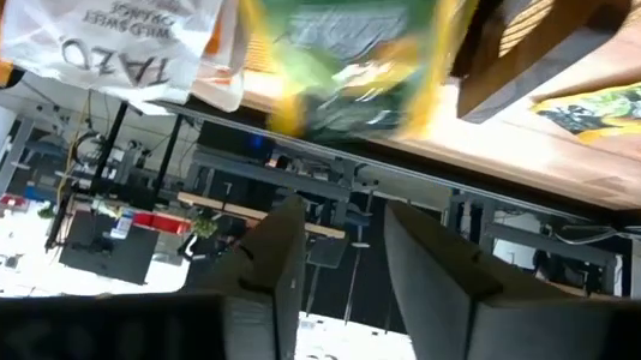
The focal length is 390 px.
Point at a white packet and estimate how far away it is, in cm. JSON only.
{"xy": [119, 6], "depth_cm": 10.5}
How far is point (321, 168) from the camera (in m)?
3.151
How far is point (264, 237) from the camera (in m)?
0.079
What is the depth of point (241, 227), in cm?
290.8
